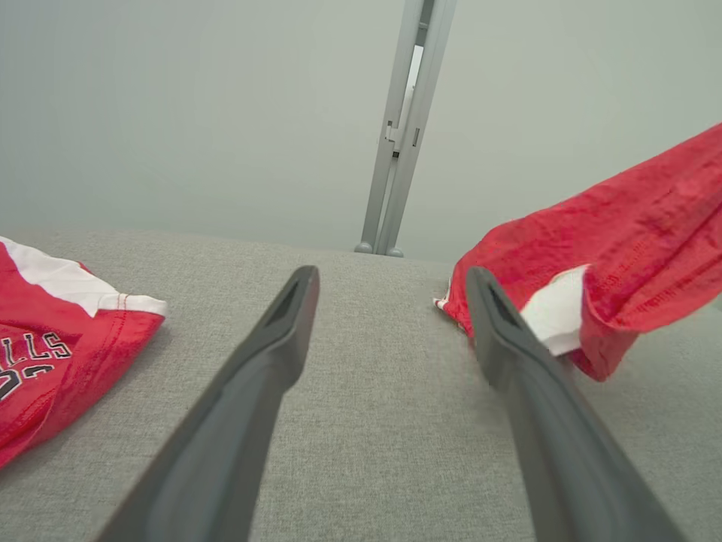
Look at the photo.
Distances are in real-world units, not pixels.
Q: Find the distance between point column 430, row 336 and point column 129, row 406. Tell me briefly.
A: Estimated: 230 millimetres.
Q: Which sits further from the lens, point column 129, row 406 or point column 334, row 345? Tell me briefly.
A: Farther: point column 334, row 345
Q: How much distance separates the camera from point column 489, row 431? Tell me briefly.
A: Estimated at 255 millimetres.
Q: What depth does the camera see point column 430, row 336 at? Tell me briefly.
A: 333 millimetres.
Q: What's the distance from my viewpoint to point column 558, row 439? Tell me briefly.
A: Looks like 59 millimetres.
